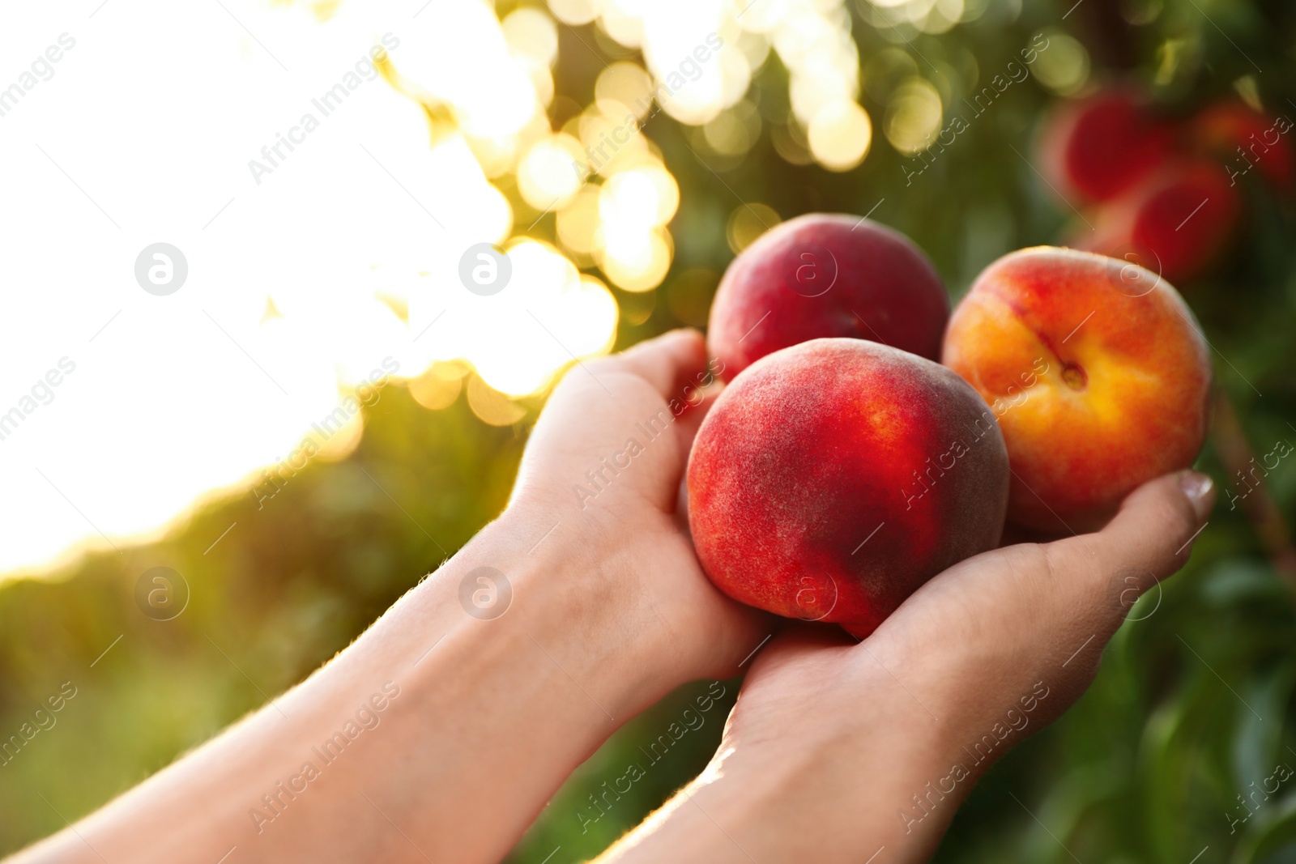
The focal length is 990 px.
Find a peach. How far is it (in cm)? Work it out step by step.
Pixel: (844, 481)
Edge pixels: (688, 520), (1002, 440)
Size in pixels = √((1002 - 688)² + (520 - 440)²) = 324 px
Physical size ≈ 7.3 cm
Distance = focal length × physical size / size in pixels = 990 × 7.3 / 324 = 22.3 cm
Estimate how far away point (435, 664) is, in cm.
22.6
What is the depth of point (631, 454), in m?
0.275
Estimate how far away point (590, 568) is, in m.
0.248
